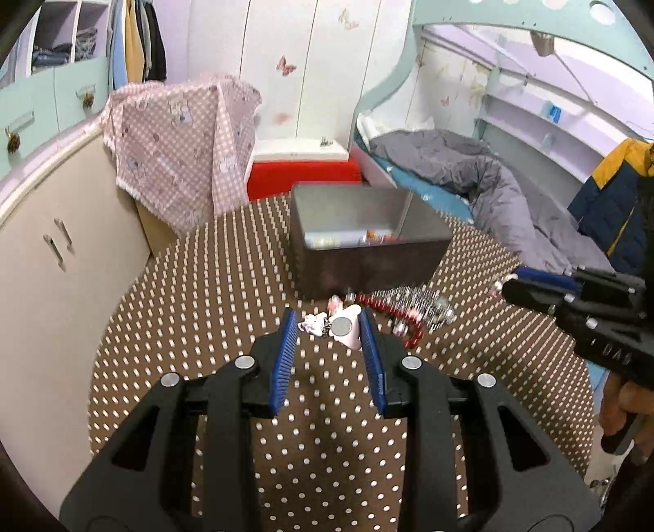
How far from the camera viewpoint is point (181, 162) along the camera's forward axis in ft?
2.52

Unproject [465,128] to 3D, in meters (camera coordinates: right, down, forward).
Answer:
(1.166, -1.060, 1.727)

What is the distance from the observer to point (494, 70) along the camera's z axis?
133.1 centimetres

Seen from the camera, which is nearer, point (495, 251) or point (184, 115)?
point (495, 251)

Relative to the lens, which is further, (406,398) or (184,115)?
(184,115)

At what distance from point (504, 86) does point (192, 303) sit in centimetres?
238.3

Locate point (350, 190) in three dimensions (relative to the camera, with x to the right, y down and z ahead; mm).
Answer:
(23, -66, 260)

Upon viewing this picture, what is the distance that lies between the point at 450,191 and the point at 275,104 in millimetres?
1146

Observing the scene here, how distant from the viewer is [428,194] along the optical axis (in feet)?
3.51

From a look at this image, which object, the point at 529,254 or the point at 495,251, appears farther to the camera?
the point at 529,254

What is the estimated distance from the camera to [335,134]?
5.232ft

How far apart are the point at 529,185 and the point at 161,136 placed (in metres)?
1.70

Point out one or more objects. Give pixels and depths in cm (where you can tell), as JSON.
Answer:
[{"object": "pink-white charm", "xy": [345, 330], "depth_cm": 11.8}, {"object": "pink checked cloth", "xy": [184, 135], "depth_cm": 71.6}, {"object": "grey duvet", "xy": [469, 171], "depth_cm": 101.8}, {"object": "red bead bracelet", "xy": [400, 314]}, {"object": "grey metal box", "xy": [364, 249], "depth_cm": 19.5}, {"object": "polka-dot table", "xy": [205, 311], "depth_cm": 20.0}]

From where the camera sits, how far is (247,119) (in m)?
1.13

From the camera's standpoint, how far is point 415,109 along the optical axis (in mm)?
1563

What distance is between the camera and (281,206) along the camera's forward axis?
33.3 centimetres

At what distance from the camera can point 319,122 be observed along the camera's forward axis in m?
1.51

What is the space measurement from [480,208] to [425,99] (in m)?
1.11
